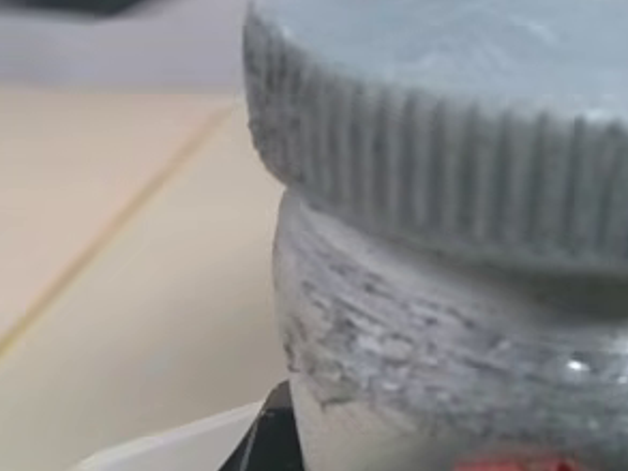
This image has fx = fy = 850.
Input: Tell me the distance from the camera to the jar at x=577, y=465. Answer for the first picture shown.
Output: 5.1 centimetres
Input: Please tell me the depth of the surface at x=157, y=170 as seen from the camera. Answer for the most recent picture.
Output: 58.8 centimetres
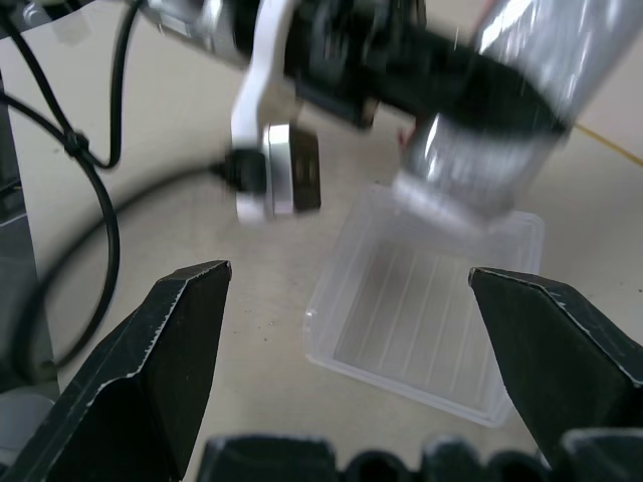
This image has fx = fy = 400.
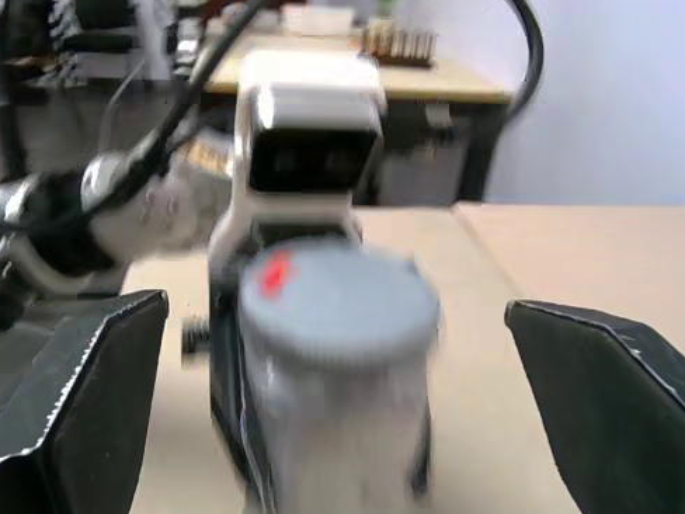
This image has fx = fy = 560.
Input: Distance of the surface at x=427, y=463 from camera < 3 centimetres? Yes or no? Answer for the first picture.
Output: no
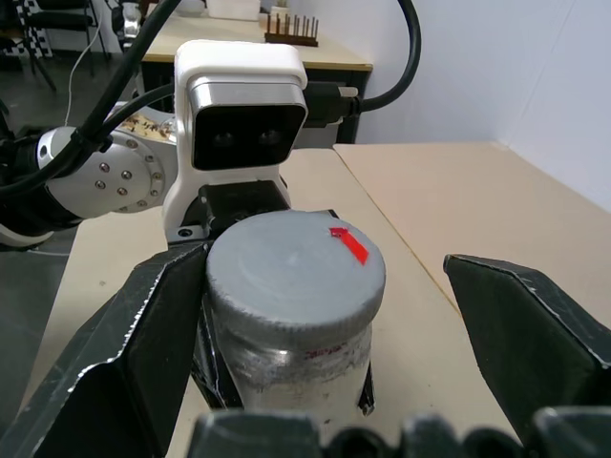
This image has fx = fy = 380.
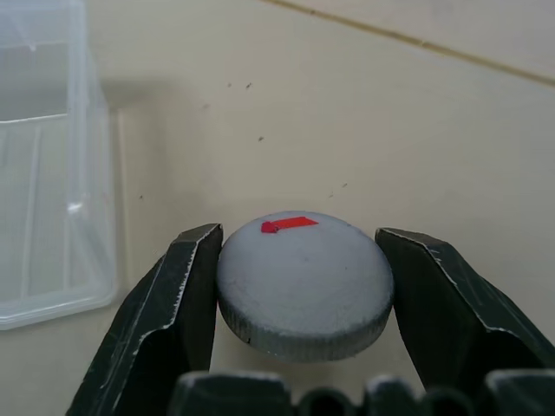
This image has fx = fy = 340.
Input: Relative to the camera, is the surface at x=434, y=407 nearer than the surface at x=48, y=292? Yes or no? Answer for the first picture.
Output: yes
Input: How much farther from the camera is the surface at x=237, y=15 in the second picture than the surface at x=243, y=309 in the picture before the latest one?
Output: 7.9 centimetres
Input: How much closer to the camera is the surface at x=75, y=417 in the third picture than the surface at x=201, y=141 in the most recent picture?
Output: 10.3 centimetres
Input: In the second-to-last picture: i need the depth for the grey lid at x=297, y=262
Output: 9.8 centimetres
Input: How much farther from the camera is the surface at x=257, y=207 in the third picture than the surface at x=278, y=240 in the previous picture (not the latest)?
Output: 9.3 centimetres
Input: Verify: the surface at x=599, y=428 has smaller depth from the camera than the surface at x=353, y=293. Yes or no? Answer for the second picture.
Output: yes
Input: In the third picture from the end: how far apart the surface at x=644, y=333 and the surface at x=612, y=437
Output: 1.5 centimetres
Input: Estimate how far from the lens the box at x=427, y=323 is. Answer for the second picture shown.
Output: 24.6 centimetres
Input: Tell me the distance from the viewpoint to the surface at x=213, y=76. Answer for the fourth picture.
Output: 12.7 centimetres
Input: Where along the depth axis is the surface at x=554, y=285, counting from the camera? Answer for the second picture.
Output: 7.8 centimetres
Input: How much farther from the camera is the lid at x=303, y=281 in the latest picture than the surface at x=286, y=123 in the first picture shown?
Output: 2.5 centimetres
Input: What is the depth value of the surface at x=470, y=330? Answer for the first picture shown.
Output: 5.2 centimetres
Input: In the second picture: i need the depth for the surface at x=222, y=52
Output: 17.7 centimetres
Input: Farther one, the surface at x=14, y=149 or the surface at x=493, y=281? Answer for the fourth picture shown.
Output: the surface at x=14, y=149
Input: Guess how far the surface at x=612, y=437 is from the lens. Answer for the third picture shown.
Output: 7.8 centimetres
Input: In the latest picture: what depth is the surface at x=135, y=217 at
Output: 14.0 centimetres
